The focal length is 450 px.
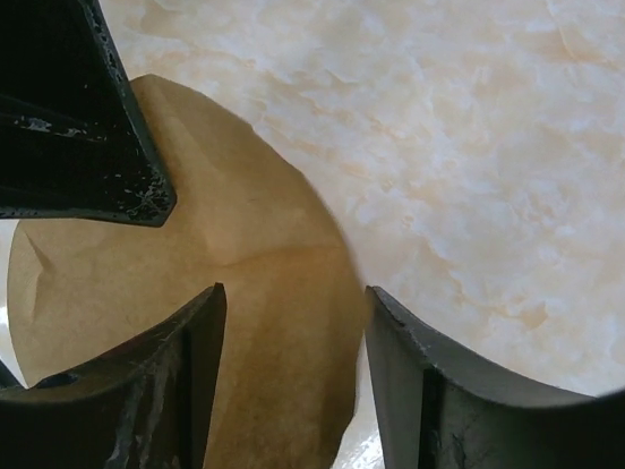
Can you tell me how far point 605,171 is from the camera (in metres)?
0.324

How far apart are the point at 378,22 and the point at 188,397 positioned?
325mm

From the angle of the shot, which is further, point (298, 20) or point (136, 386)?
point (298, 20)

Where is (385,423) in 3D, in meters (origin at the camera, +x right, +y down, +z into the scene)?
(0.019, 0.049, 0.116)

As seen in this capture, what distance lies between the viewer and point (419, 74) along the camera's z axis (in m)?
0.335

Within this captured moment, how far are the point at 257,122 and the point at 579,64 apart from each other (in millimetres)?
250

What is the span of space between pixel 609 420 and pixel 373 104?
312 mm

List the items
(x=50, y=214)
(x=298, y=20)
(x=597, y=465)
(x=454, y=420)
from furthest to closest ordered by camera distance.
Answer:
(x=298, y=20), (x=50, y=214), (x=454, y=420), (x=597, y=465)

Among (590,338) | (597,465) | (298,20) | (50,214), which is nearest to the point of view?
(597,465)

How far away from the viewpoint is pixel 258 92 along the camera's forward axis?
329 mm

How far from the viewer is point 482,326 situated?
0.991ft

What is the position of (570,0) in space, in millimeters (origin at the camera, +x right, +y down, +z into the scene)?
(203, -184, 349)

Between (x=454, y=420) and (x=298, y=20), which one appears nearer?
(x=454, y=420)

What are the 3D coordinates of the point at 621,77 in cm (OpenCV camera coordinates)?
(23.5, -11.9, 33.8)

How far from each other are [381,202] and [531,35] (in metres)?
0.180

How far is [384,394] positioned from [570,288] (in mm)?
249

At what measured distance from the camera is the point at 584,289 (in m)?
0.308

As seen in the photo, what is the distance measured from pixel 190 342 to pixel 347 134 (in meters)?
0.250

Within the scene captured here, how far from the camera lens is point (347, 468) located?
28.3cm

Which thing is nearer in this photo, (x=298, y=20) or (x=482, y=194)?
(x=482, y=194)

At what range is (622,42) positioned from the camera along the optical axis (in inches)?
13.53

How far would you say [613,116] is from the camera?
13.08 inches

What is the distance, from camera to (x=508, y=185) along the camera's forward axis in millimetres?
320
